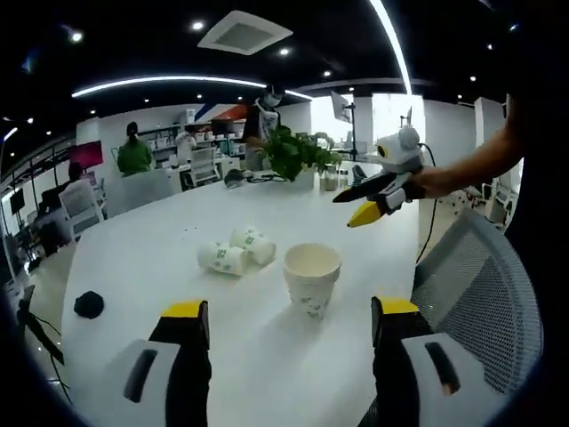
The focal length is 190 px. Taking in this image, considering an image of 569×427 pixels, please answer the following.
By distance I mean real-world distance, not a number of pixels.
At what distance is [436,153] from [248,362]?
570.0 centimetres

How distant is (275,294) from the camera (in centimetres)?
30.9

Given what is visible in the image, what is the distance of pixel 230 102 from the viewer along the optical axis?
508.6 centimetres

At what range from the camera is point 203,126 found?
4582mm

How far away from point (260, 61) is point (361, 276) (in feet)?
14.783

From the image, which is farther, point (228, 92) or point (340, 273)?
point (228, 92)

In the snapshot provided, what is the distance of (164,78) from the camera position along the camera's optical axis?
226.3cm

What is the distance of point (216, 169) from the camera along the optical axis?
2965mm

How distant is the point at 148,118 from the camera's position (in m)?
3.304

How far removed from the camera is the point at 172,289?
0.302 meters

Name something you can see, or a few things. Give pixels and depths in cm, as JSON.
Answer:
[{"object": "white table", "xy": [160, 249], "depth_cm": 43.9}, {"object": "potted plant", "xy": [298, 152], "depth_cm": 80.4}]

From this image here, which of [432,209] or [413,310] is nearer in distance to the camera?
[413,310]

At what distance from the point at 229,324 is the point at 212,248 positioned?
151mm

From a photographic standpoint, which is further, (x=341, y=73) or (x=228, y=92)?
(x=228, y=92)

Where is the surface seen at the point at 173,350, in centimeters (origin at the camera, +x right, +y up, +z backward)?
(-4.7, -5.5, -5.0)

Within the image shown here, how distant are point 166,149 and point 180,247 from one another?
4700 millimetres

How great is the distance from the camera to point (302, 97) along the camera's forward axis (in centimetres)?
535.9

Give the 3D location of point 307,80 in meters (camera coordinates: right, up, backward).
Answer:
(0.516, 3.767, -4.381)
